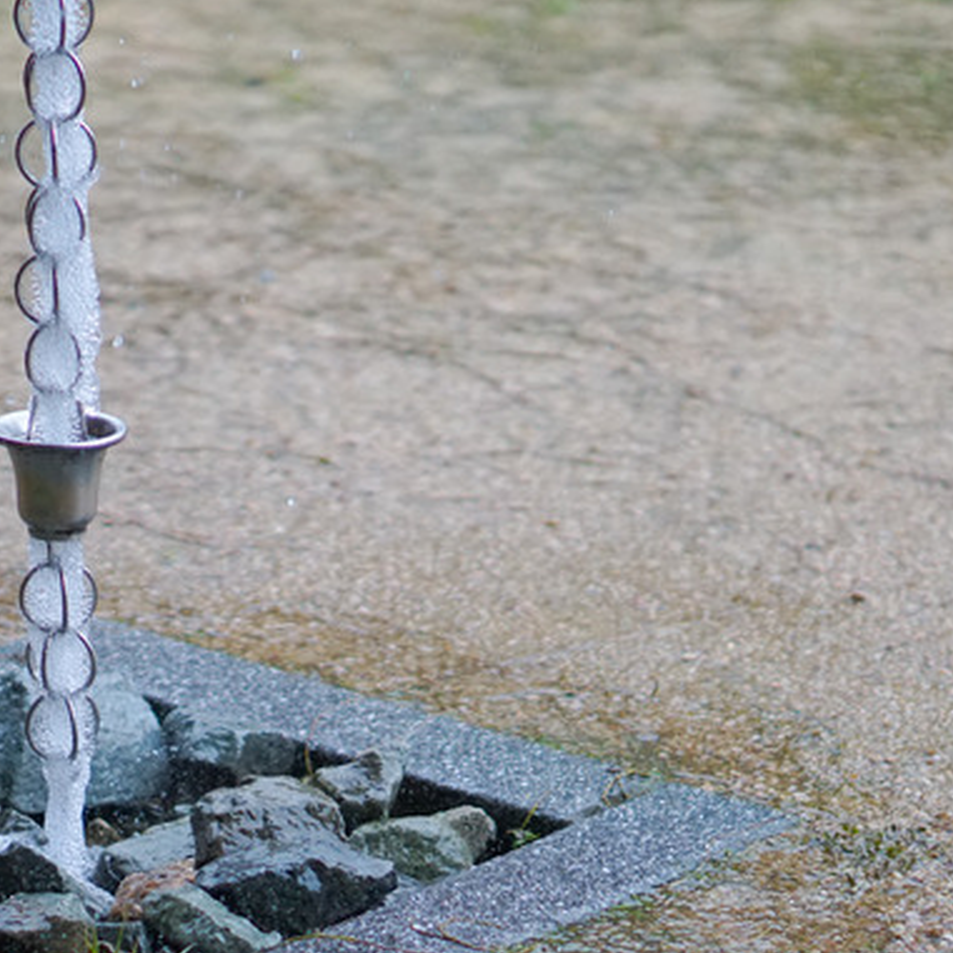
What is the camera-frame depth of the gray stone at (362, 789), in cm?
274.2
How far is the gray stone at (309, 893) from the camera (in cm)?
245.1
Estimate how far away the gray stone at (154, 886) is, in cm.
254.0
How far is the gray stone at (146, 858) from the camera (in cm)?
268.6
